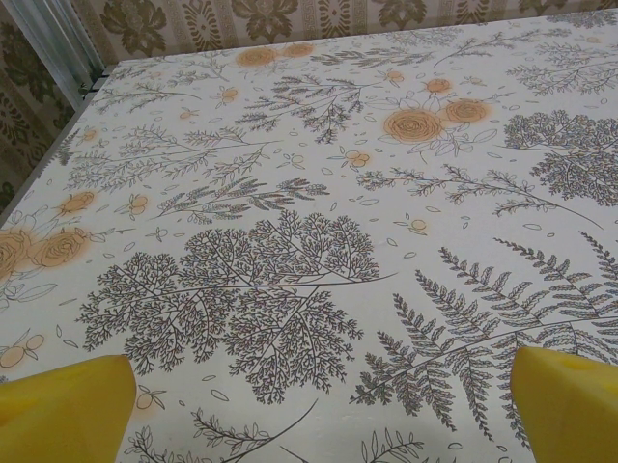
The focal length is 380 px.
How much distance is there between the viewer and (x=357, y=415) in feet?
0.490

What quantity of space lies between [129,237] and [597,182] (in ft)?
0.904

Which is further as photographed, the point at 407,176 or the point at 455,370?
the point at 407,176

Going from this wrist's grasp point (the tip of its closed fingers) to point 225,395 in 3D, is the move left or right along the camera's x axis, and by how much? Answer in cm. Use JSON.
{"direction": "left", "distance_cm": 3.9}

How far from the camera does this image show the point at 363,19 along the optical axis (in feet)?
1.267

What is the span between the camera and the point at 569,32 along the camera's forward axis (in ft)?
1.073

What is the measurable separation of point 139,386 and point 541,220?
0.217 metres

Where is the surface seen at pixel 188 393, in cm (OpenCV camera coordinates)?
(-5.4, 7.0, 16.2)

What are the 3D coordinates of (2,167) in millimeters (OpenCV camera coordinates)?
(-273, -57, 328)

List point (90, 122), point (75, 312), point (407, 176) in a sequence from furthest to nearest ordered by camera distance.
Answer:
1. point (90, 122)
2. point (407, 176)
3. point (75, 312)

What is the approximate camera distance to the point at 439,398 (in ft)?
0.491

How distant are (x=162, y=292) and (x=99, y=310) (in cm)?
3.4

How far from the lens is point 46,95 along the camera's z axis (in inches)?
15.09

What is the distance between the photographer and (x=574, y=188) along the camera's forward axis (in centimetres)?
21.3

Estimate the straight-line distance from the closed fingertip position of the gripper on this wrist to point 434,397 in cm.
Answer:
8.0

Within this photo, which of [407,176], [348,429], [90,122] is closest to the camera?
[348,429]

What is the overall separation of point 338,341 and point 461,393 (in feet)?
0.177

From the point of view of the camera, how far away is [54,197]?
25.9 centimetres

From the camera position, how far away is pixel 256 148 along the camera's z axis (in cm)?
26.9

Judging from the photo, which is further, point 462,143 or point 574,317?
point 462,143

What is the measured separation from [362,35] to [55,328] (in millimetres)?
379

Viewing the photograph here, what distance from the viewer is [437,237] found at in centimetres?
20.1

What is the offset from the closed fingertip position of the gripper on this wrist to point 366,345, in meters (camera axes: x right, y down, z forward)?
(0.022, 0.016, 0.073)

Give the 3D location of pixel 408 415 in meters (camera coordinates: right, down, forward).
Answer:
(0.038, 0.072, 0.147)

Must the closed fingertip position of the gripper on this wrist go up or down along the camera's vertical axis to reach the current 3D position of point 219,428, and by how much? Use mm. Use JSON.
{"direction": "down", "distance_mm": 46}

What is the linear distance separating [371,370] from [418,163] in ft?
0.451

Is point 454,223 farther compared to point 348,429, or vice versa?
point 454,223
